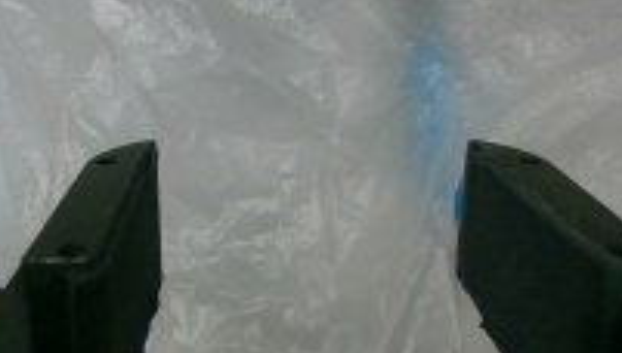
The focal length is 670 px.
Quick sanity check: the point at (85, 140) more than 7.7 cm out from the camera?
Yes
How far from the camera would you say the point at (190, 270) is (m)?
0.173
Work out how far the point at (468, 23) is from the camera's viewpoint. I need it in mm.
196
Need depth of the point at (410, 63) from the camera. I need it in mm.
192
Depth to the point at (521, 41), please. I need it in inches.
7.6
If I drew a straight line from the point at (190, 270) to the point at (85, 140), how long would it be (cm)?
5.1
